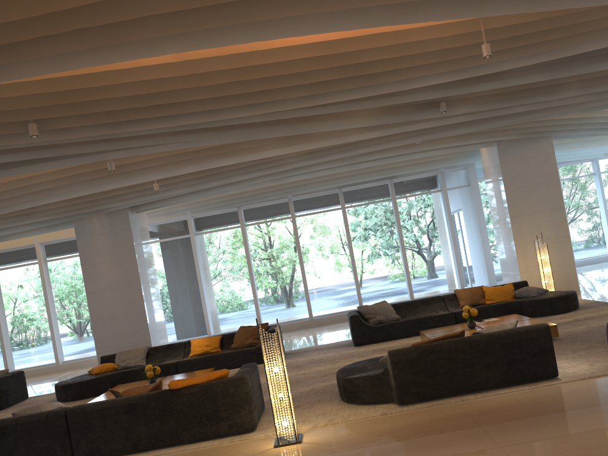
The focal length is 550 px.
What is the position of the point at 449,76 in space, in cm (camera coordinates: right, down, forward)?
(176, -184, 672)

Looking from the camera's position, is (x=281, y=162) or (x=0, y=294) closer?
(x=281, y=162)

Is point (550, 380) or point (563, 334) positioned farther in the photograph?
point (563, 334)

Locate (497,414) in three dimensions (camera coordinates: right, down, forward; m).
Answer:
(1.70, 1.65, 4.68)

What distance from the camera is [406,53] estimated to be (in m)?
6.30

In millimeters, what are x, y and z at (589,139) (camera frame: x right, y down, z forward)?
(7839, -2425, 14959)

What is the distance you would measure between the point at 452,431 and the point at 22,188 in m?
8.24

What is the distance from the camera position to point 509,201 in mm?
12095

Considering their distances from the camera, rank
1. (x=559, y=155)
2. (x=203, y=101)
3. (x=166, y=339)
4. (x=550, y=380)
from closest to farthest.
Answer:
(x=550, y=380) < (x=203, y=101) < (x=166, y=339) < (x=559, y=155)

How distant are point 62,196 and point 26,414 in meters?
4.98

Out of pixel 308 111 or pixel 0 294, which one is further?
pixel 0 294

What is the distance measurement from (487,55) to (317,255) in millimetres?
9345

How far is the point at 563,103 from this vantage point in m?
9.14

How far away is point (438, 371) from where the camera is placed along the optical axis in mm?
5406

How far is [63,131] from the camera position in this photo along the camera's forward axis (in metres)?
6.39

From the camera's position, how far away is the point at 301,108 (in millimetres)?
7098

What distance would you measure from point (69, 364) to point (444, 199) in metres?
11.0

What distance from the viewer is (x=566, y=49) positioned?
6.52m

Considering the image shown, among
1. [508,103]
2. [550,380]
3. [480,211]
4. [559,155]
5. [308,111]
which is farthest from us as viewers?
[559,155]

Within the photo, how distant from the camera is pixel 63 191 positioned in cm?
957

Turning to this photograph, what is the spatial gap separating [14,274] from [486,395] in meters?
13.8

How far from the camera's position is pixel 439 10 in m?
4.89

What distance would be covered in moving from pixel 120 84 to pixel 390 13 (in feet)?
9.91
